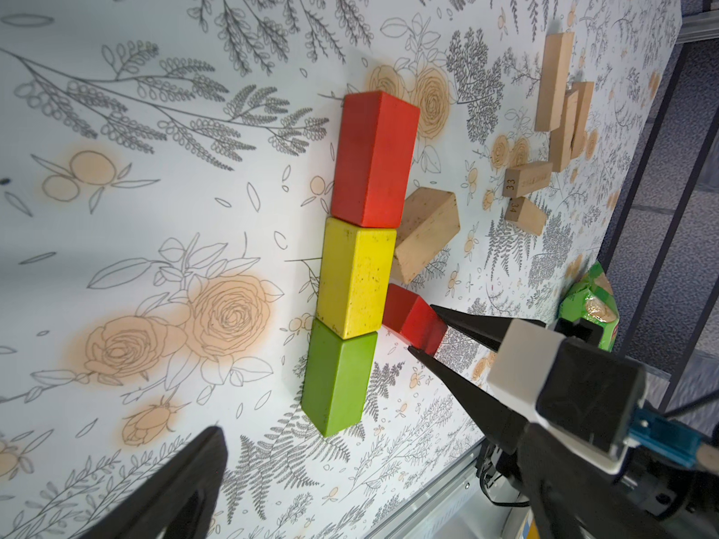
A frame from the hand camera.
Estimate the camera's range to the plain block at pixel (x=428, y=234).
Approximately 19.0 cm.
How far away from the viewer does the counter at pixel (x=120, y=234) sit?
Approximately 11.8 cm.
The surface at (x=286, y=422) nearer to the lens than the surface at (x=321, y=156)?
No.
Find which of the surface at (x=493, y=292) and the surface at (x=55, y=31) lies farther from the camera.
The surface at (x=493, y=292).
